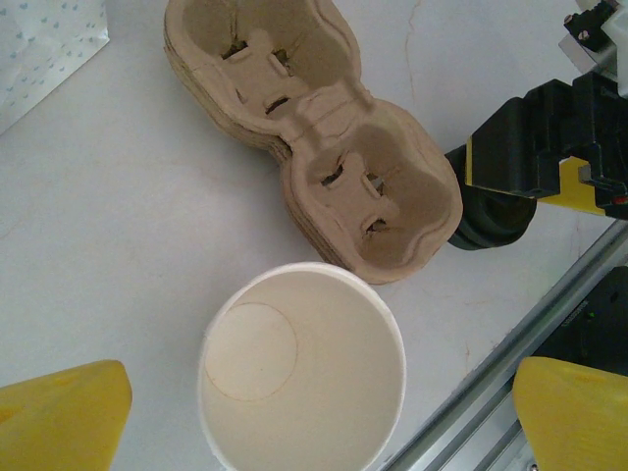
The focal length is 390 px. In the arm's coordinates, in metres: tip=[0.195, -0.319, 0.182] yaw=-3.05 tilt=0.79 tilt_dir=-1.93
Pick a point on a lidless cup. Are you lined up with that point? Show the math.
Lidless cup: pixel (304, 363)
Where the gripper would land if lowered vertically: (216, 350)
Offset right in the image: about 0.054 m
Offset up in the image: about -0.009 m
Image right, in the arm's axes = (cos(yaw), sin(yaw)) = (cos(-3.05), sin(-3.05)) = (-0.996, -0.091)
Image up, in the arm's axes = (-sin(yaw), cos(yaw)) = (0.091, -0.996)
Move = offset right * image right + offset up * image up = 0.054 * (-0.996, -0.091) + (-0.009) * (0.091, -0.996) = (-0.055, 0.004) m
Target = tip + move = (0.195, -0.319) + (-0.055, 0.004) = (0.140, -0.315) m
Length of the move = sqrt((-0.055)^2 + 0.004^2) = 0.055 m
Lined up (within 0.02 m)? 0.055 >= 0.02, so no
